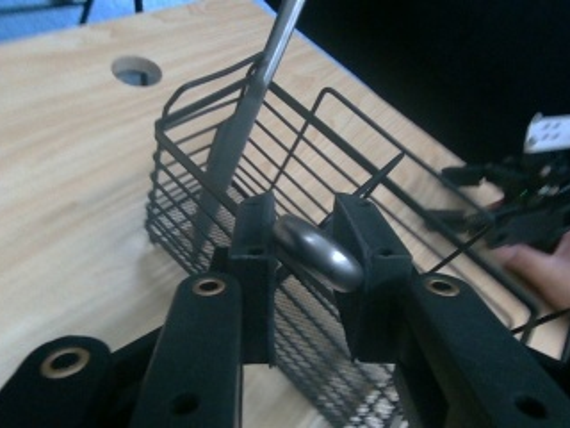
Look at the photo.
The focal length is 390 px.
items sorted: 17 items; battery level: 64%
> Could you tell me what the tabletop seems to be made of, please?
The tabletop seems to be made of light-coloured wood or a wood-look laminate.
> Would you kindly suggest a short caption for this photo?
Gripper at work over a basket
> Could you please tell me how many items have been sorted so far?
So far, 17 items have been sorted.
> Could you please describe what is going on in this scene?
A black gripper is holding a shiny, rounded metal object above a dark wire basket on a light wooden table. A long metal item leans inside the basket, and another dark device with part of a hand beside it can be seen on the right. The table also has a round hole in its surface.
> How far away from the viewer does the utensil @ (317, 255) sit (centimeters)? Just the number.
7.8
